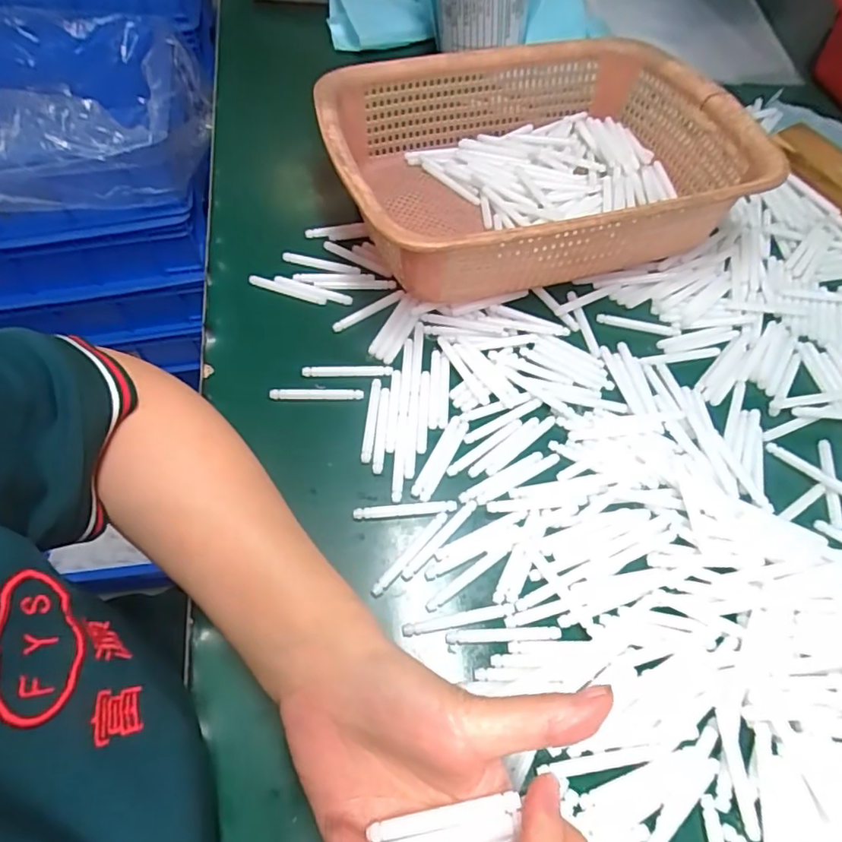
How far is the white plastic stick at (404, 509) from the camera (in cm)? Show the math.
Edges: (352, 515), (457, 506)
Physical size ~ 6.0 cm
Size in the image = sqrt((457 - 352)**2 + (515 - 506)**2) = 105 px
Focal length ~ 550 px
Depth = focal length * physical size / size in the image = 550 * 6.0 / 105 = 31.4 cm
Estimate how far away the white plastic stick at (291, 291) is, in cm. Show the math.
Edges: (248, 279), (326, 303)
Physical size ~ 5.8 cm
Size in the image = sqrt((326 - 248)**2 + (303 - 279)**2) = 82 px
Depth = focal length * physical size / size in the image = 550 * 5.8 / 82 = 38.9 cm
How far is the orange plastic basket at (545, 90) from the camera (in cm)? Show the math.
Edges: (347, 192), (767, 135)
Physical size ~ 31.2 cm
Size in the image = sqrt((767 - 347)**2 + (192 - 135)**2) = 424 px
Depth = focal length * physical size / size in the image = 550 * 31.2 / 424 = 40.5 cm
